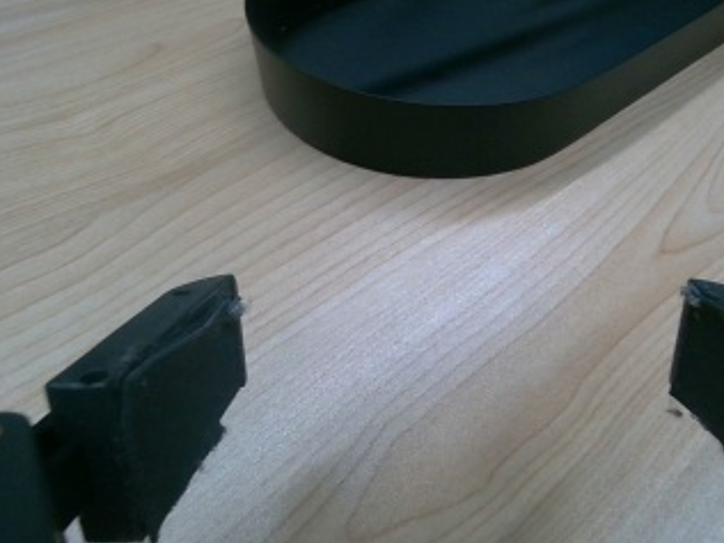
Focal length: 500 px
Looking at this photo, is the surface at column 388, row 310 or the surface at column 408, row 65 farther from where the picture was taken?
surface at column 408, row 65
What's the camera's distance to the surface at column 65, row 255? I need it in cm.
16.8
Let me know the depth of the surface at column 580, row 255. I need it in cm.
15.6
